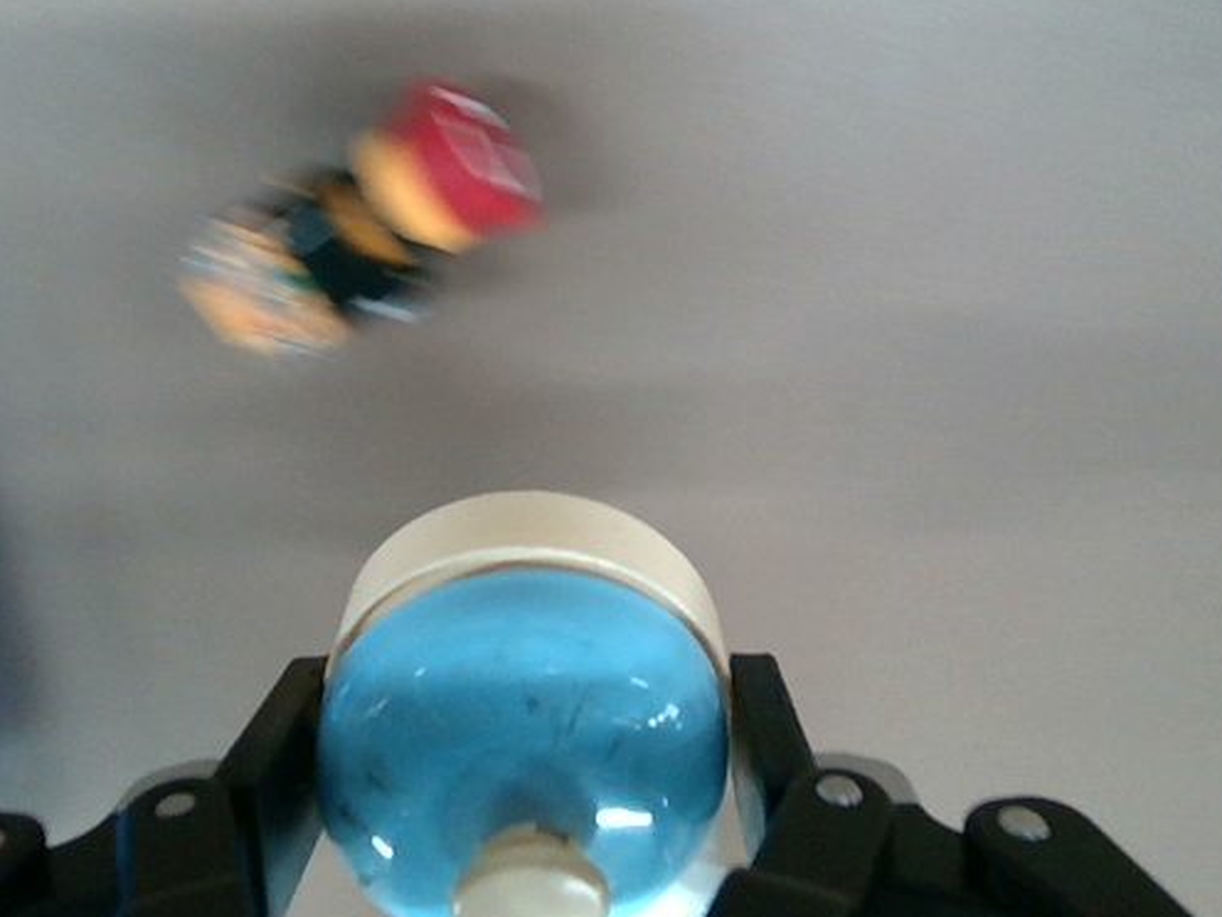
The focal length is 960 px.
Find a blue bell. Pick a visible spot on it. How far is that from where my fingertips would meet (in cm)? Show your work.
Where the fingertips would meet: at (531, 693), depth ≈ 16.4 cm
Blue bell: at (521, 701), depth ≈ 11.7 cm
Ahead = object depth − fingertip depth = 11.7 − 16.4 = -4.7 cm
Right of the fingertips ≈ 0.2 cm
Down from the fingertips ≈ -1.6 cm
Distance = √(ahead² + right² + down²) = √((-4.7)² + 0.2² + (-1.6)²) = 5.0 cm
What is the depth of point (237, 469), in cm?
27.6
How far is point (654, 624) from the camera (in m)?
0.13
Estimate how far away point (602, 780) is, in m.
0.12
